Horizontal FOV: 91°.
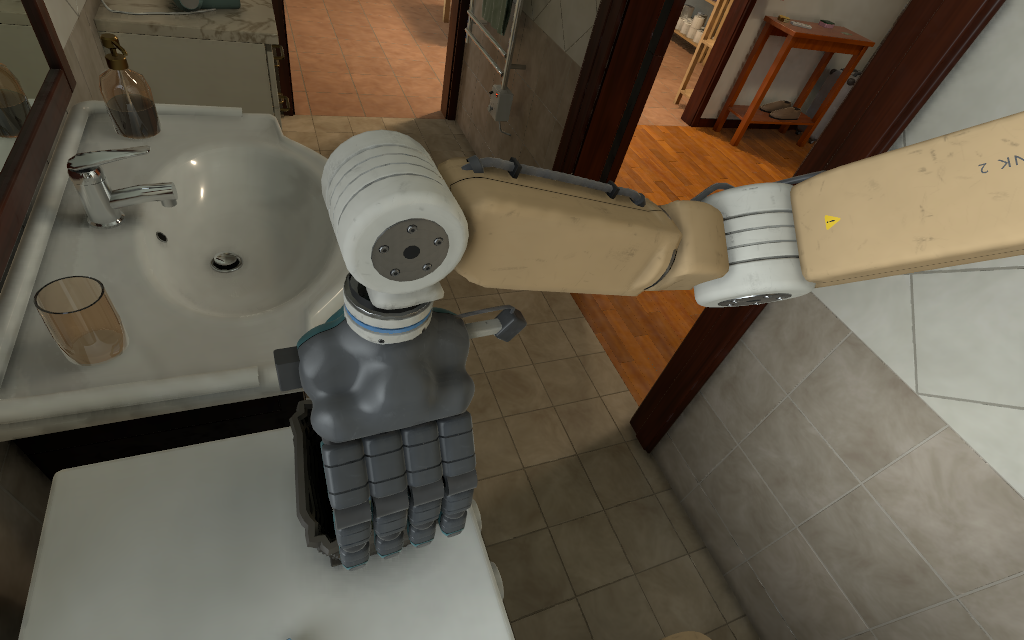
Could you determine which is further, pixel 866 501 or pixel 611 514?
pixel 611 514

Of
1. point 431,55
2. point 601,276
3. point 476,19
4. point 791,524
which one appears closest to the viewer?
point 601,276

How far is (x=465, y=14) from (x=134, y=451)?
2712 millimetres

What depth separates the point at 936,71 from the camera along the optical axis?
2.801 ft

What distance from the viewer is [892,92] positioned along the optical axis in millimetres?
914

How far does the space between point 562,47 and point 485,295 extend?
1.009 meters

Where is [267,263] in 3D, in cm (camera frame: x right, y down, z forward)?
(-50.8, -11.8, 105.3)

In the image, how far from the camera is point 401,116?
10.084ft

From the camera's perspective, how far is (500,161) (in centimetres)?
31.5

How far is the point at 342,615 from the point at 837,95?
4.763 meters

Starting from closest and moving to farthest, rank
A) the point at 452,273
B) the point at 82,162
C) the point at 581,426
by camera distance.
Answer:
1. the point at 82,162
2. the point at 581,426
3. the point at 452,273

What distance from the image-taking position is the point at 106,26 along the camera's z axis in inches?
52.52

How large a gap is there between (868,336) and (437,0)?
5101 millimetres

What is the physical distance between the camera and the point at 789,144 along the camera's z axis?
4.080 m

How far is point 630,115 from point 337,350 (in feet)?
5.920

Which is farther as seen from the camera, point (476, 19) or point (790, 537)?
point (476, 19)

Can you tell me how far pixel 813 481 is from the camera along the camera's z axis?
1.185 m

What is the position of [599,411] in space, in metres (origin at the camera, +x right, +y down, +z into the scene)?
(0.316, 0.330, 1.828)

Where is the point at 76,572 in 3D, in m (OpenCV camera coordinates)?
(-0.442, 0.256, 0.514)

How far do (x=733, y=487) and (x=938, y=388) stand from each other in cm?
62.1

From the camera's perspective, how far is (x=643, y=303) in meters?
2.305

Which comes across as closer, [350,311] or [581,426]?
[350,311]

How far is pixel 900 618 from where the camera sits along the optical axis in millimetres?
1041
